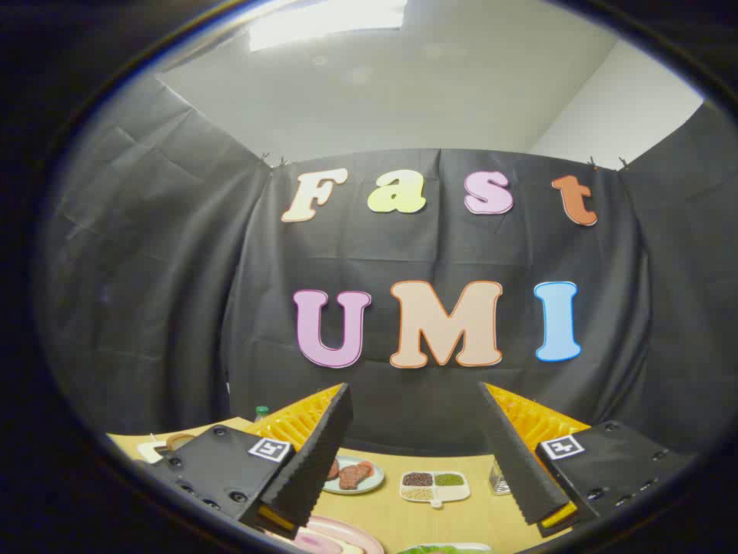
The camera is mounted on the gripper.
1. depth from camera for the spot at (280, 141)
~186.4 cm
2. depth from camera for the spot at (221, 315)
~91.9 cm
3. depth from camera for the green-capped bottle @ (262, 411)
~47.4 cm
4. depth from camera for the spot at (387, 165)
~95.1 cm
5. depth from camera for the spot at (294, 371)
~82.8 cm
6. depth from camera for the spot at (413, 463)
~52.2 cm
